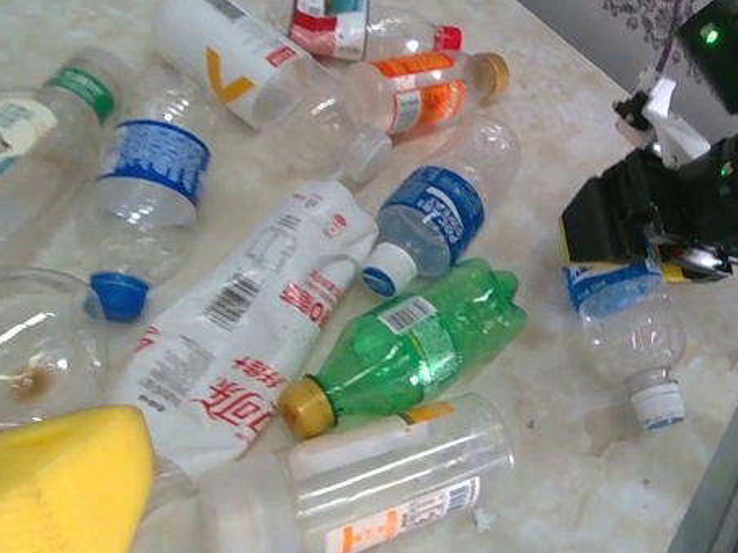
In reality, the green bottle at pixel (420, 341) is 5.6 cm wide.
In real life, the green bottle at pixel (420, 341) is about 16.1 cm long.
